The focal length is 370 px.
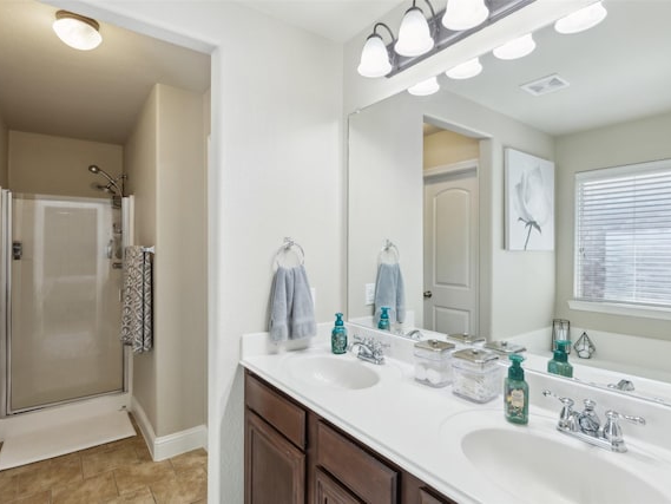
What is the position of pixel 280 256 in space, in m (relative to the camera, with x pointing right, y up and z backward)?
(-0.26, -0.02, -1.75)

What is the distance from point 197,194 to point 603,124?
232cm

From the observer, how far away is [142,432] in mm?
2774

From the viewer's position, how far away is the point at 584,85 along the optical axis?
1097 millimetres

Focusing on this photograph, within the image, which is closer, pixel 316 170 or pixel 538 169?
pixel 538 169

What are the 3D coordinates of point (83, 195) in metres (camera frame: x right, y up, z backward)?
(-2.42, 0.54, -3.61)

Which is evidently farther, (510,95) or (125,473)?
(125,473)

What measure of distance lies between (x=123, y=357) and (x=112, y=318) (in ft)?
1.14

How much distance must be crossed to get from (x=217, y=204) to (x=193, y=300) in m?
1.19

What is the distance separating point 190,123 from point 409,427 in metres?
2.38

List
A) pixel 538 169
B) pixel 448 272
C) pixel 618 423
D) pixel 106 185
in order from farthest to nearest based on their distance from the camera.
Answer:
pixel 106 185
pixel 448 272
pixel 538 169
pixel 618 423

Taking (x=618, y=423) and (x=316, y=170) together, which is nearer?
(x=618, y=423)

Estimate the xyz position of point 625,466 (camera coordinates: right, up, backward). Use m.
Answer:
(0.65, -0.48, -0.81)

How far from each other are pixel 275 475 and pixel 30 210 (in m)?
2.89

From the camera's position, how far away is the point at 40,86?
2421 mm

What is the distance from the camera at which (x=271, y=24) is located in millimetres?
1741

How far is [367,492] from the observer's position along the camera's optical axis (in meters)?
0.97

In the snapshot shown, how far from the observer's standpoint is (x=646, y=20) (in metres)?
0.97

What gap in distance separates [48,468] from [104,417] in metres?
0.69

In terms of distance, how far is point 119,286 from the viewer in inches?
129

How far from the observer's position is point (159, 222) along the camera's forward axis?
243 cm

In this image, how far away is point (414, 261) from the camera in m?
1.68

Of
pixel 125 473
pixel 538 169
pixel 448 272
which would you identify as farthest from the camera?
pixel 125 473
